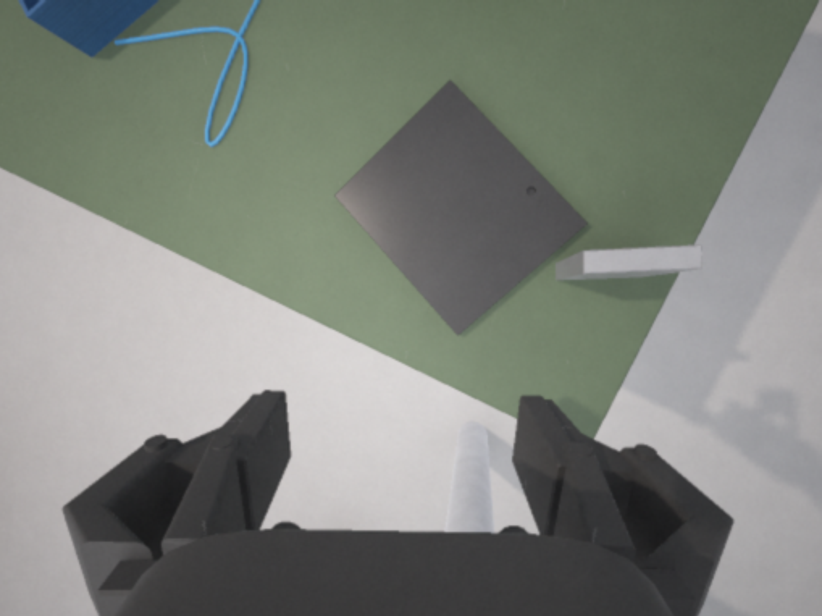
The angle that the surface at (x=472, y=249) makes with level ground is 0 deg.
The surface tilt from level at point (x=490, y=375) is 0 deg.
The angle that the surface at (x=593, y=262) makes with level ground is 2 deg.
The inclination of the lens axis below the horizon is 80 deg.
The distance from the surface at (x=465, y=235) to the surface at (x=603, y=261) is 5 in.
